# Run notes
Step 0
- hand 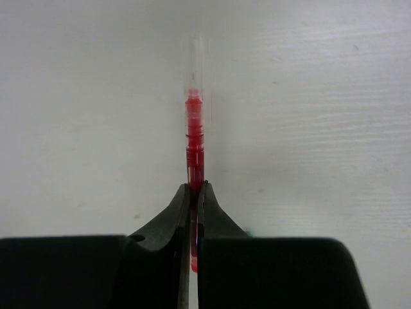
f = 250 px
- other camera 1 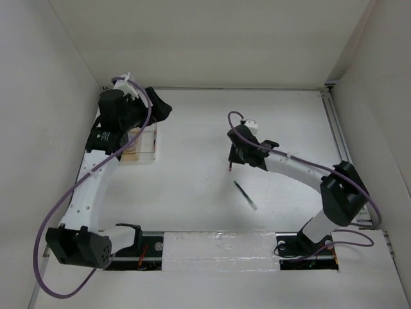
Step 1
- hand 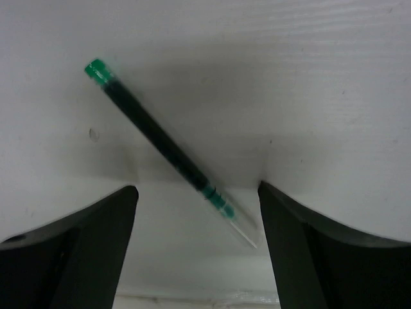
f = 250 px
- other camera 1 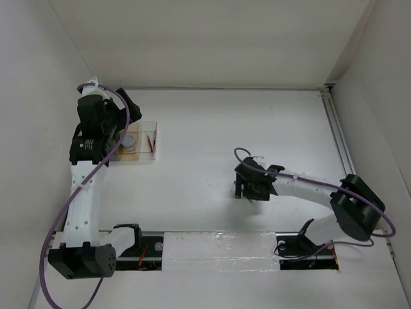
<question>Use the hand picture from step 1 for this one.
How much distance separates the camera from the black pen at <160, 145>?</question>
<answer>13.7 cm</answer>
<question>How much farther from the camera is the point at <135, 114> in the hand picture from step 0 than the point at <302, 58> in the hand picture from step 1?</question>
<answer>12.4 cm</answer>
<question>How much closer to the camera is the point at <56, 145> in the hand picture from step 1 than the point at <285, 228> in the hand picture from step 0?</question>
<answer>7.0 cm</answer>
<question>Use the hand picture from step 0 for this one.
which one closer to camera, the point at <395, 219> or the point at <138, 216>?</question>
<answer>The point at <395, 219></answer>
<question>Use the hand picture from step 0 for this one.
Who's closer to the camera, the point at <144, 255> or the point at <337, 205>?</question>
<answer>The point at <144, 255></answer>
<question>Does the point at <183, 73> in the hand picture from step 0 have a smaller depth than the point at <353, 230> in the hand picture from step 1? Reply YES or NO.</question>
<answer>NO</answer>
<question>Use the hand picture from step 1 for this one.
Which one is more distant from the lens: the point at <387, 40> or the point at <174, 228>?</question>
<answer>The point at <174, 228></answer>
